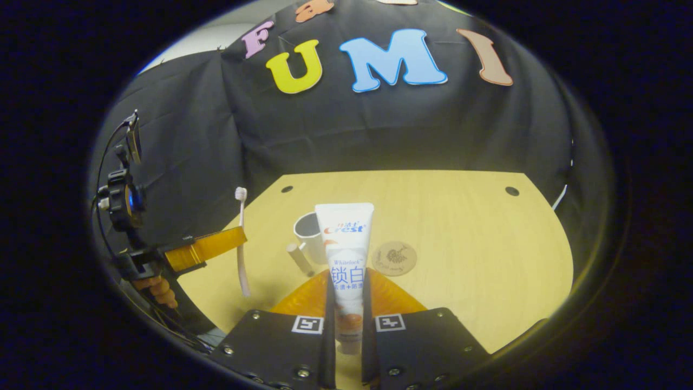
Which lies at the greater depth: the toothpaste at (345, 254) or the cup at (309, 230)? cup
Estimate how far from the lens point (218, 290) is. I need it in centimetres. 28.7
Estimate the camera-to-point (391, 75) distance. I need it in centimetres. 44.5
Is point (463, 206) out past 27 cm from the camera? Yes
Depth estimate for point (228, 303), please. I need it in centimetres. 25.2
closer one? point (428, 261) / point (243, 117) point (428, 261)
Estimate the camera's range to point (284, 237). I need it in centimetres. 43.0
